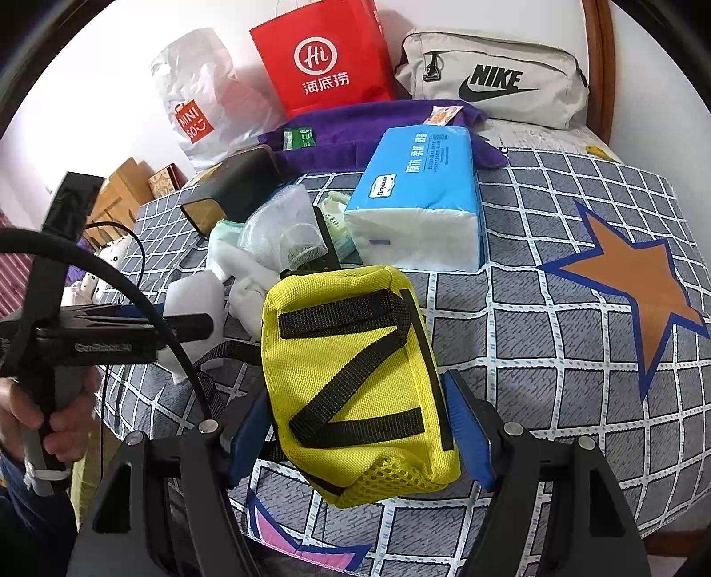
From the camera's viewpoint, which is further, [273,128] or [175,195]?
[273,128]

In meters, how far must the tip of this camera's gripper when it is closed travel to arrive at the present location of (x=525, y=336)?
0.096

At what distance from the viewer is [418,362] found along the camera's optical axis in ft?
0.347

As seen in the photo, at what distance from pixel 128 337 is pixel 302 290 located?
0.104 m

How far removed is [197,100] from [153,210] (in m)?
0.253

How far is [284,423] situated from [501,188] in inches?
10.65

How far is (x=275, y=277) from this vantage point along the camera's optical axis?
0.198 meters

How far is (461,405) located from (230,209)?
0.294 meters

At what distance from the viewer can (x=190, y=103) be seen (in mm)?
357

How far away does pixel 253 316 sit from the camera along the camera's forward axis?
0.579ft

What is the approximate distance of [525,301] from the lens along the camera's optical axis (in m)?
0.154

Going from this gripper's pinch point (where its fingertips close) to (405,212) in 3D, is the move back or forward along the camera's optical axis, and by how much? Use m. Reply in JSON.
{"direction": "forward", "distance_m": 0.031}

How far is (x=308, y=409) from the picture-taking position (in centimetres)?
9.7

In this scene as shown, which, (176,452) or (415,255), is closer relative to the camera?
(176,452)

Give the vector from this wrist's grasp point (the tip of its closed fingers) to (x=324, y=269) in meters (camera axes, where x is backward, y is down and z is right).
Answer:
(-0.059, -0.059, -0.027)

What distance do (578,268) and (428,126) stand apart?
0.189 meters

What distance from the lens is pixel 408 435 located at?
93mm

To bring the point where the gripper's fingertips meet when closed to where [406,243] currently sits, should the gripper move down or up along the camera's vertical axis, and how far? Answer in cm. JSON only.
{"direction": "up", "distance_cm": 7.6}

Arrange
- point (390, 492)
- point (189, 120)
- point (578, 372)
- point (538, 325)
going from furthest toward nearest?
1. point (189, 120)
2. point (538, 325)
3. point (578, 372)
4. point (390, 492)

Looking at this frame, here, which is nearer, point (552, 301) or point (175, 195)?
point (552, 301)

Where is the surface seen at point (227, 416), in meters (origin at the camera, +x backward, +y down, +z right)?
(-0.077, 0.038, -0.044)

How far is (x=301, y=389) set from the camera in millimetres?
101

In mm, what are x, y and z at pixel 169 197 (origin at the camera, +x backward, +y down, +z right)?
(-432, -216, -396)

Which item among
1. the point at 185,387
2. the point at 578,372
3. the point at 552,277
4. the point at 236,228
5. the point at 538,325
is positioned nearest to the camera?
the point at 578,372

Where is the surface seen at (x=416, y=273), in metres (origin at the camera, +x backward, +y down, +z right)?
(-0.196, -0.021, 0.040)

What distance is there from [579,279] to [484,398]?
119 millimetres

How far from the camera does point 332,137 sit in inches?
15.81
